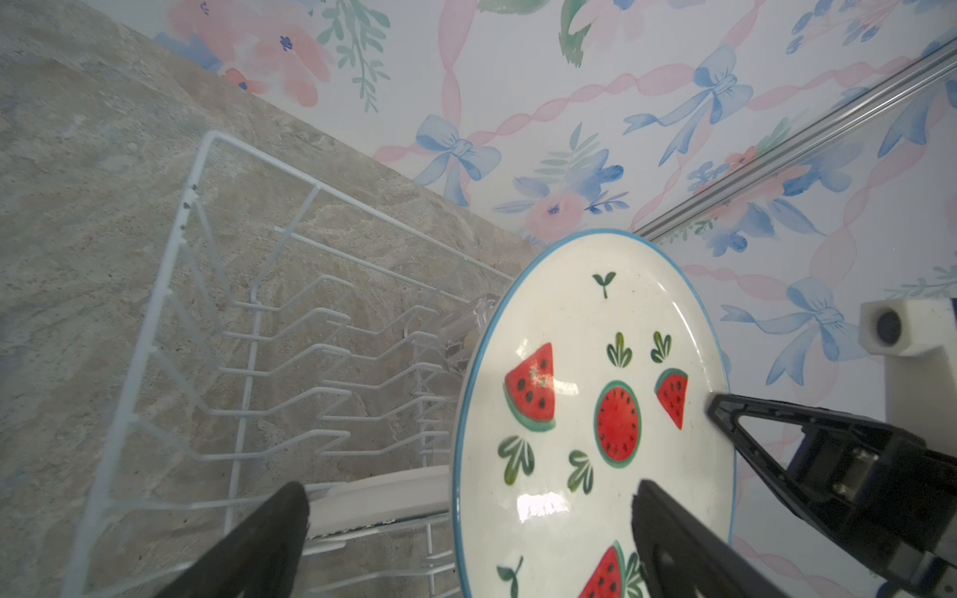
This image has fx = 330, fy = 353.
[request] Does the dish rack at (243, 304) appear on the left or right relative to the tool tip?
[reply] Left.
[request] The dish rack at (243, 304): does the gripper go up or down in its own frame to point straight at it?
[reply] Down.
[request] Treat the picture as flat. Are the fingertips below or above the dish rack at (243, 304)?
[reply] Below.
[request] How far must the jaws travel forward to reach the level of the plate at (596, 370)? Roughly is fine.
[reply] 7 centimeters.
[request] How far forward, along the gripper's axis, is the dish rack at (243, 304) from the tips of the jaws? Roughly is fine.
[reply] 17 centimeters.
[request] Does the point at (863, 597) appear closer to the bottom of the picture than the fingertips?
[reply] Yes.
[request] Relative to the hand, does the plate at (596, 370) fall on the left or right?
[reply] Right.
